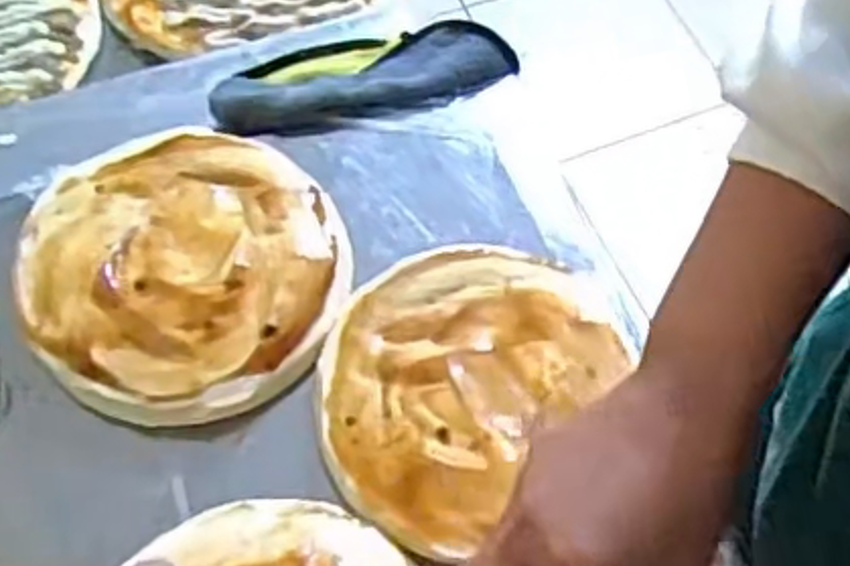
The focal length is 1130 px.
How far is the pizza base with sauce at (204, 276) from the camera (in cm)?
53.2
